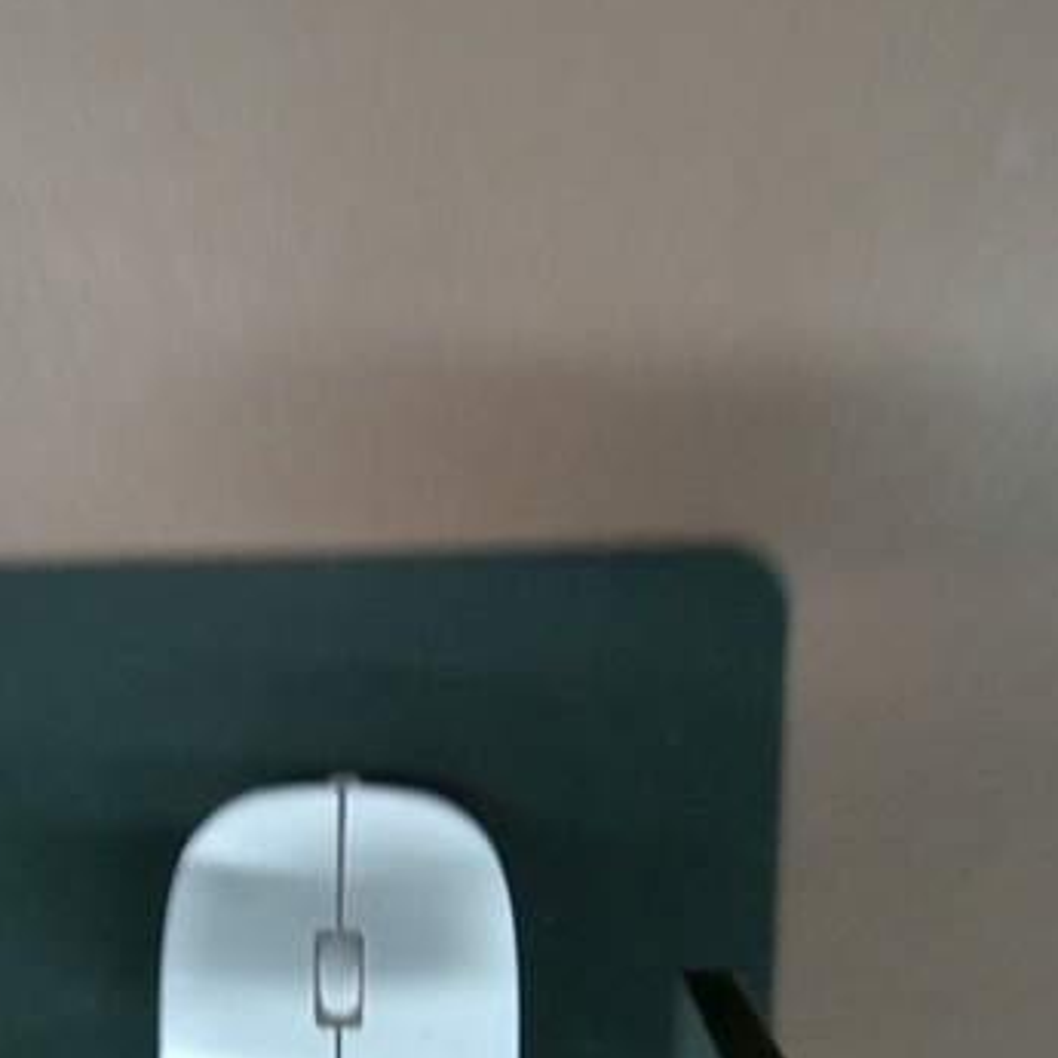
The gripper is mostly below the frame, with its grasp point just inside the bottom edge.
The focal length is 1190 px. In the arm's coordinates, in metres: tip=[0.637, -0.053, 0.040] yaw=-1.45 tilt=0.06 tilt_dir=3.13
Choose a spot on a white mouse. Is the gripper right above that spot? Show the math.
White mouse: at (338, 979)
Where the gripper would land: (337, 939)
Gap right in the picture ≈ -0.001 m
Gap up in the picture ≈ -0.007 m
Picture right, in the arm's axes = (cos(yaw), sin(yaw)) = (cos(-1.45), sin(-1.45)) = (0.121, -0.993)
Picture up, in the arm's axes = (-sin(yaw), cos(yaw)) = (0.993, 0.121)
Move = gap right · picture right + gap up · picture up = -0.001 · (0.121, -0.993) + (-0.007) · (0.993, 0.121) = (-0.007, 0.000) m
New position = tip + move = (0.637, -0.053) + (-0.007, 0.000) = (0.630, -0.053) m
Length of the move = √((-0.007)² + 0.000²) = 0.007 m
Lined up (within 0.02 m)? 0.007 < 0.02, so yes
